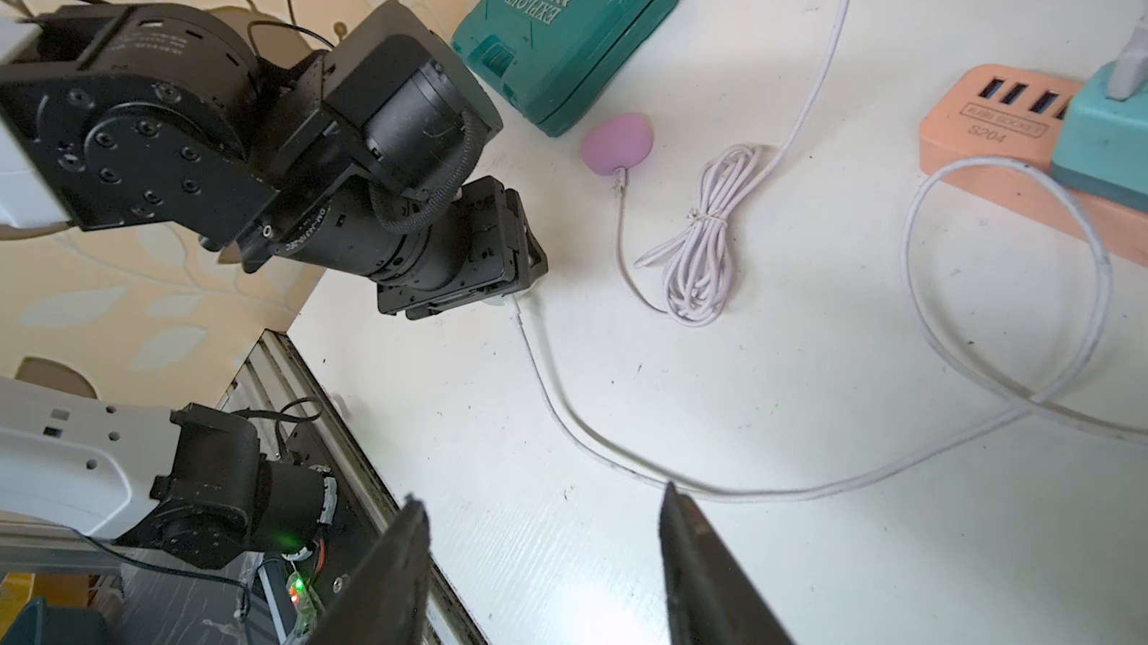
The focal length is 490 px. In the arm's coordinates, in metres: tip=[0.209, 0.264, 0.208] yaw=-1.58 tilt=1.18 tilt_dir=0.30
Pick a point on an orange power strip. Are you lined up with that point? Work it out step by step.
Orange power strip: at (1005, 127)
Where the gripper would land if lowered vertically: (787, 584)
Gap right in the image ≈ 0.147 m
Gap up in the image ≈ 0.164 m
Image right, in the arm's axes = (cos(yaw), sin(yaw)) = (cos(-1.58), sin(-1.58)) = (-0.009, -1.000)
Image up, in the arm's axes = (-sin(yaw), cos(yaw)) = (1.000, -0.009)
Move = gap right × image right + gap up × image up = 0.147 × (-0.009, -1.000) + 0.164 × (1.000, -0.009) = (0.163, -0.148) m
Goal = tip + move = (0.209, 0.264) + (0.163, -0.148) = (0.372, 0.116) m
Distance to move = √(0.163² + (-0.148)²) = 0.220 m
Lined up (within 0.02 m)? 0.220 ≥ 0.02, so no
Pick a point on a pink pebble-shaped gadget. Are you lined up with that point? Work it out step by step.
Pink pebble-shaped gadget: at (618, 146)
Where the gripper would land if lowered vertically: (787, 584)
Gap right in the image ≈ -0.057 m
Gap up in the image ≈ 0.298 m
Image right, in the arm's axes = (cos(yaw), sin(yaw)) = (cos(-1.58), sin(-1.58)) = (-0.009, -1.000)
Image up, in the arm's axes = (-sin(yaw), cos(yaw)) = (1.000, -0.009)
Move = gap right × image right + gap up × image up = -0.057 × (-0.009, -1.000) + 0.298 × (1.000, -0.009) = (0.299, 0.054) m
Goal = tip + move = (0.209, 0.264) + (0.299, 0.054) = (0.508, 0.318) m
Distance to move = √(0.299² + 0.054²) = 0.304 m
Lined up (within 0.02 m)? 0.304 ≥ 0.02, so no
